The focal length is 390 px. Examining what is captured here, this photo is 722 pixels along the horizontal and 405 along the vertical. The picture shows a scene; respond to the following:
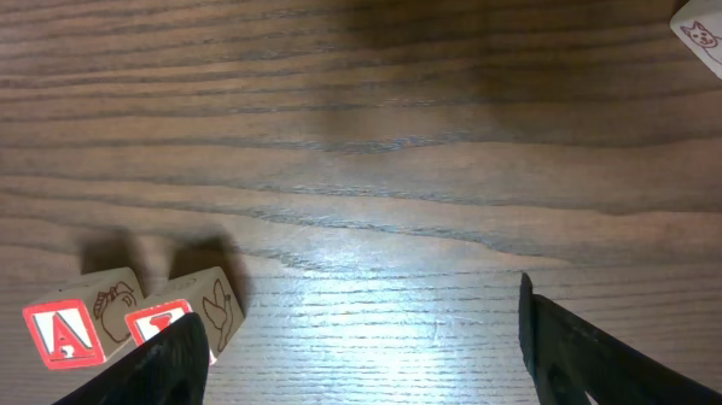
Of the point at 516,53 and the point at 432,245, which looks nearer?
the point at 516,53

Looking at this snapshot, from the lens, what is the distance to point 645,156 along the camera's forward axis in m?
0.145

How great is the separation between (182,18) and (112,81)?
0.041 meters

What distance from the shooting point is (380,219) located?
162mm

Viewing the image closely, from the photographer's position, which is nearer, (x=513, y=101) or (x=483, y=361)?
(x=513, y=101)

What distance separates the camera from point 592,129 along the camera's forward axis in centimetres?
14.4

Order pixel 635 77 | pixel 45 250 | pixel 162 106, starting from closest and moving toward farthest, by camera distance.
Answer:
pixel 635 77 < pixel 162 106 < pixel 45 250

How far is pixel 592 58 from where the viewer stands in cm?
13.8

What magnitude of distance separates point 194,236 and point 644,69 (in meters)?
0.188

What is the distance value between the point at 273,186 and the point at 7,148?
125 mm

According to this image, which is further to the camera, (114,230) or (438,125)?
(114,230)

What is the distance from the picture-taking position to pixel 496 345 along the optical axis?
0.559ft

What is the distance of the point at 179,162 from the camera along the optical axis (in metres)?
0.165

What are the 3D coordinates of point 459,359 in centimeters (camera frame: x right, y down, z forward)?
(4.3, 6.9, 17.4)

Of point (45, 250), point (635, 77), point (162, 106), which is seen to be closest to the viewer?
point (635, 77)

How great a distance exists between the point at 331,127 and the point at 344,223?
4.0 cm

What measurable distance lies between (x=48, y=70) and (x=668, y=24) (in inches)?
9.40

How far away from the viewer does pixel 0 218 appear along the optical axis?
0.182 meters

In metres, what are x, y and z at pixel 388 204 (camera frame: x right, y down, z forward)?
(0.011, 0.001, 0.160)

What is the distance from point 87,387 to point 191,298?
3.47 inches

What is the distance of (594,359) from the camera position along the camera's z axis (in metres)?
0.068

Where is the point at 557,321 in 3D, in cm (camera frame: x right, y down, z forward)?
(3.9, 2.4, 8.0)

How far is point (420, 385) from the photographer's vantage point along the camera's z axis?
179 mm
